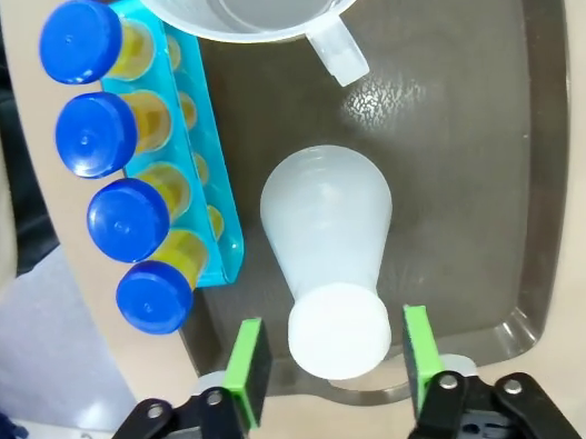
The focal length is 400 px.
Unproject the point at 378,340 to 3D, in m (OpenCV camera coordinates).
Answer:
(0.031, 0.044, 0.141)

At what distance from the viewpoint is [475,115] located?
0.789 feet

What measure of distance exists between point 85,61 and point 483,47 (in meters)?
0.225

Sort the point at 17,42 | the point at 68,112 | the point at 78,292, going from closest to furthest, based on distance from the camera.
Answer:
the point at 68,112 < the point at 17,42 < the point at 78,292

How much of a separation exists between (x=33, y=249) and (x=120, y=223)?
32.0cm

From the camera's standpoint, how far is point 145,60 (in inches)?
6.86

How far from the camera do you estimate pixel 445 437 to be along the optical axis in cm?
7.4

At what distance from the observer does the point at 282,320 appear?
0.311 metres

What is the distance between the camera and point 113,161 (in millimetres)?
143

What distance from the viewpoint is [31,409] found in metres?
1.809

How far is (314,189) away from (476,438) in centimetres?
14.7

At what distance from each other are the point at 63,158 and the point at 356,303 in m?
0.125

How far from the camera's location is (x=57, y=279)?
4.632ft

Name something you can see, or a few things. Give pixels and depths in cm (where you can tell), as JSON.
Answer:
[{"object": "blue rack", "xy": [209, 178]}, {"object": "white translucent conical flask", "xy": [326, 242], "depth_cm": 17.0}]

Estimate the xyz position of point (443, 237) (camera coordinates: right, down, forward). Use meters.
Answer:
(0.108, 0.013, 0.276)

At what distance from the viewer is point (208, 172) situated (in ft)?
0.813

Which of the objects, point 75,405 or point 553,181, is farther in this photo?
point 75,405

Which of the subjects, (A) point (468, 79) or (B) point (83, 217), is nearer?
(A) point (468, 79)
